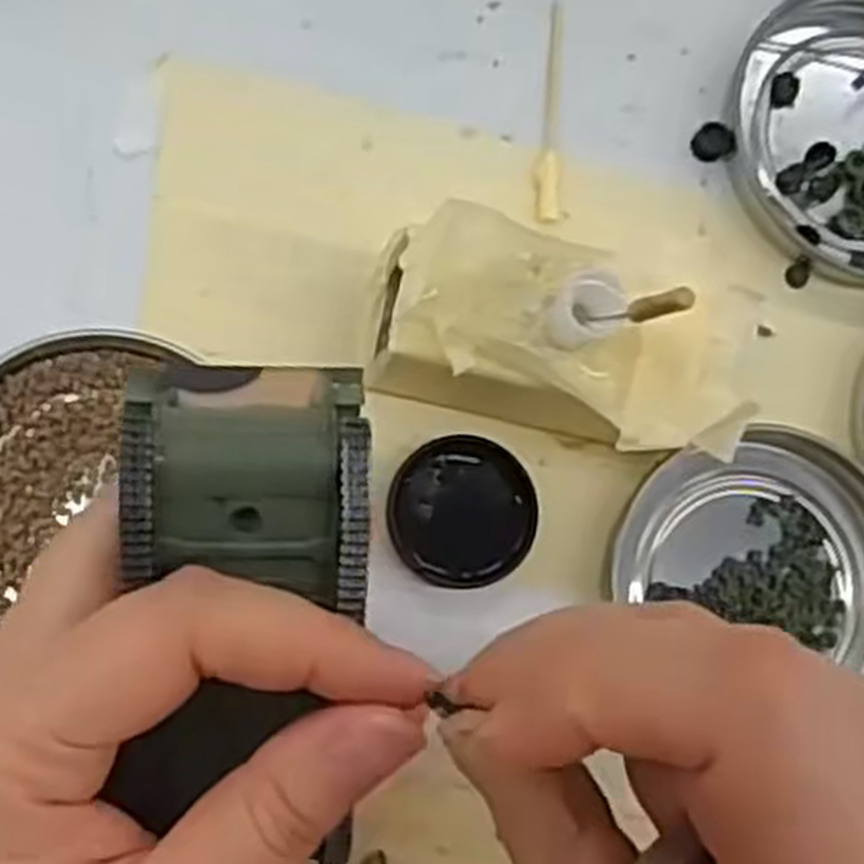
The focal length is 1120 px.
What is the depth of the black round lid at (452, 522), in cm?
26.8
